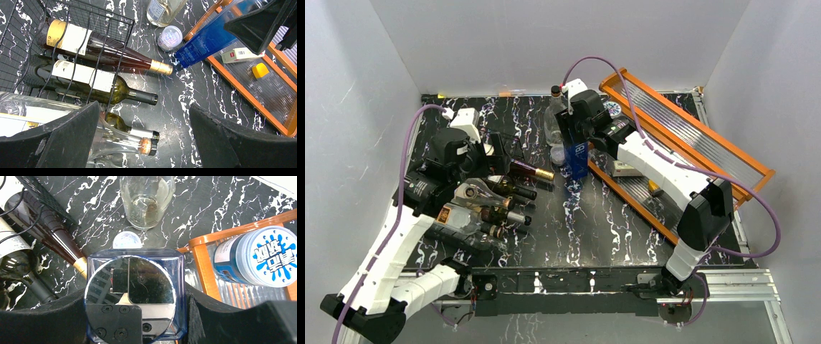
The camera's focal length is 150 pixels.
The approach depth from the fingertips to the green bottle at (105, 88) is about 0.120 metres.
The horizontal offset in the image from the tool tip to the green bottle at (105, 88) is 0.083 metres left.
